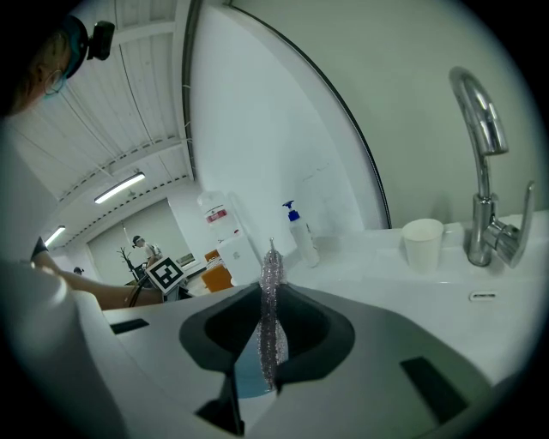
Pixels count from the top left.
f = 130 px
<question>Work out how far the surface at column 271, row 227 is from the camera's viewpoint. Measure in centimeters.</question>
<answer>I'd estimate 75.0 cm.</answer>
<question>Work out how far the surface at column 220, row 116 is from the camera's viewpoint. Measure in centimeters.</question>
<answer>I'd estimate 66.7 cm.</answer>
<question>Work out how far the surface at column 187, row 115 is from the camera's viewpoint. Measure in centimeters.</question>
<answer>I'd estimate 144.9 cm.</answer>
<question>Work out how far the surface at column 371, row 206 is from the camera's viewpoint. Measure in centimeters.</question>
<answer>I'd estimate 31.6 cm.</answer>
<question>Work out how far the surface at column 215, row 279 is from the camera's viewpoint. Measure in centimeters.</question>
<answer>I'd estimate 154.5 cm.</answer>
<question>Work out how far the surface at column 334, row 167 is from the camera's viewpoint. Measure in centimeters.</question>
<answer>I'd estimate 29.7 cm.</answer>
